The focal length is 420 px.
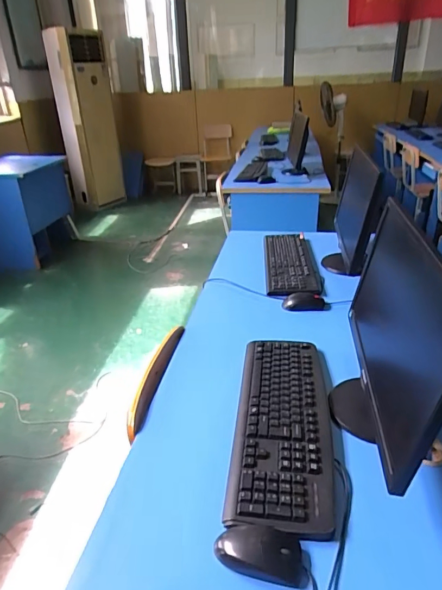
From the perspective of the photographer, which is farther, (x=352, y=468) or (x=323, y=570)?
(x=352, y=468)

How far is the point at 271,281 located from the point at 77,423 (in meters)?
1.197

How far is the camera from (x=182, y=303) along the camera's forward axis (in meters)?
2.847

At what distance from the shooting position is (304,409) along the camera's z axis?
76.9 cm

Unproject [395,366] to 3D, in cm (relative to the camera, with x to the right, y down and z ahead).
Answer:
(40.6, 16.7, 97.4)

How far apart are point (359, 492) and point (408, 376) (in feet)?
1.249

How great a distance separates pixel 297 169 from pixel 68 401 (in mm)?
2004

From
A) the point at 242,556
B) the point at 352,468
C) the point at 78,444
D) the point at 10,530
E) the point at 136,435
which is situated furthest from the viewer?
the point at 78,444

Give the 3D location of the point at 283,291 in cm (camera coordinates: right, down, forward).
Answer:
(18.1, -1.0, 122.0)

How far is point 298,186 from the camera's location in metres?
2.490

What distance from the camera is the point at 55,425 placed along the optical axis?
1.897 metres

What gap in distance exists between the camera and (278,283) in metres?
1.270

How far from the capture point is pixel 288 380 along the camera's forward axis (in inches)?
33.09

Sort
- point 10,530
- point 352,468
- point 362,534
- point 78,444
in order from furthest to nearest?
point 78,444, point 10,530, point 352,468, point 362,534

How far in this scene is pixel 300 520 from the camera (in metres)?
0.581

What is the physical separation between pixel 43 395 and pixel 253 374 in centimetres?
167.7

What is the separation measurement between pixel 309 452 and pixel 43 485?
4.339 feet

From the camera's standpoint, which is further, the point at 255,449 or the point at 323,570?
the point at 255,449

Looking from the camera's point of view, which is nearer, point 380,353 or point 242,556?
point 242,556

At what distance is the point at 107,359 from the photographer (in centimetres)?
241.9

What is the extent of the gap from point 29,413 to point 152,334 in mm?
850

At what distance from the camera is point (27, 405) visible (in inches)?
81.71

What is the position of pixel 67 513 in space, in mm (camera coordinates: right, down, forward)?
(-560, 796, 1531)
